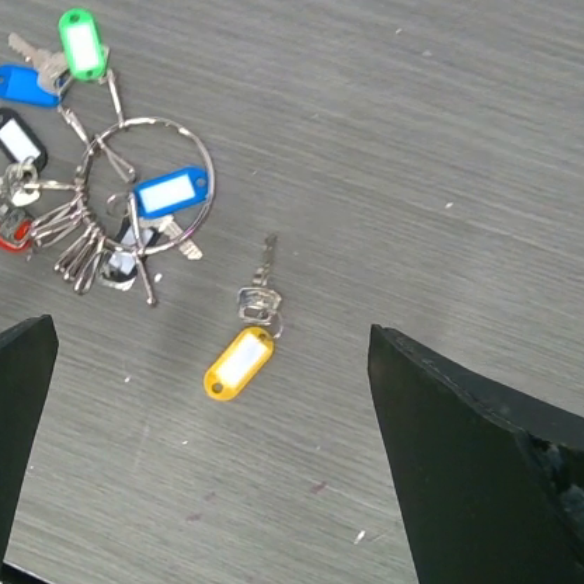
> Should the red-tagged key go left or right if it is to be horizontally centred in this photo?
right
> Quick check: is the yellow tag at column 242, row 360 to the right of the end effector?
yes
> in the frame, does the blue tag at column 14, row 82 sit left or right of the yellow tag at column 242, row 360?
left
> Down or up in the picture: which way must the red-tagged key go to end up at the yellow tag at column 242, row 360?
down
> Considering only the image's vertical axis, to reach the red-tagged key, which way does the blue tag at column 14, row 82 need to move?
down
